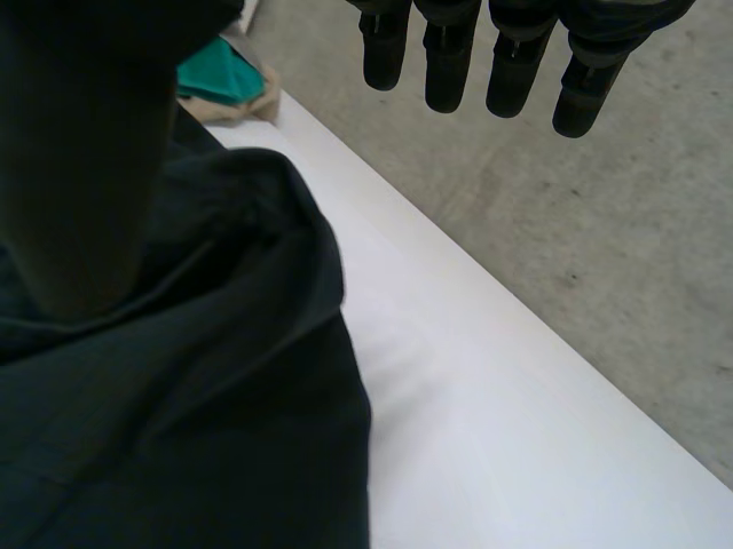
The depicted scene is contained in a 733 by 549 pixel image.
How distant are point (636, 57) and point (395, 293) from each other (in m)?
0.422

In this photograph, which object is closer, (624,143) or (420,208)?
(624,143)

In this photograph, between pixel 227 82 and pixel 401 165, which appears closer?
pixel 227 82

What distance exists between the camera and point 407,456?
0.389 metres

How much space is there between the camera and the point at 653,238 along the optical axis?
0.572 m

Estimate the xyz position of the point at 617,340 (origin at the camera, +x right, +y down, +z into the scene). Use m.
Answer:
(0.348, 0.095, 0.611)

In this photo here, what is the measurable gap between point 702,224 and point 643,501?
0.330 m

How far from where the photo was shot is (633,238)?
1.919ft

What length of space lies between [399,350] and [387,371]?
35 millimetres

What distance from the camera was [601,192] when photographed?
0.599m

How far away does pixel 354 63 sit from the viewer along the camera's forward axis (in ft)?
2.602

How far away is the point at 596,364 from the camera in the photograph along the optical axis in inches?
24.73

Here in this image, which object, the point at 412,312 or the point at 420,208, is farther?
the point at 420,208

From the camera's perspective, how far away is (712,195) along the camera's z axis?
531 millimetres

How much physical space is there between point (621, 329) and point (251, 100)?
1.925 feet

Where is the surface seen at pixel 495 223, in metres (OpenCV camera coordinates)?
(0.202, -0.072, 0.687)

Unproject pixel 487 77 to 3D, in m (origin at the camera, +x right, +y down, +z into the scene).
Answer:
(0.185, -0.287, 0.666)

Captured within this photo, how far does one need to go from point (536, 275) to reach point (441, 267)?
151 millimetres

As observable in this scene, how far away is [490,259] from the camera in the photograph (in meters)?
0.698

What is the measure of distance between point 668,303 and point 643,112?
244mm

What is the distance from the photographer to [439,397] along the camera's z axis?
45.1 centimetres
